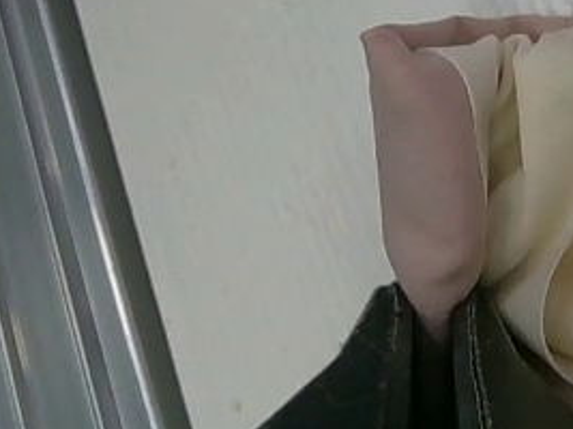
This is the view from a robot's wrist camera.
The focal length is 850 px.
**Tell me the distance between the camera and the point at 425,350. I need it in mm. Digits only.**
125

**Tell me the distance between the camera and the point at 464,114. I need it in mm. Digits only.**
132

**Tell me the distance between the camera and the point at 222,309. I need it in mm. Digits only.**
196

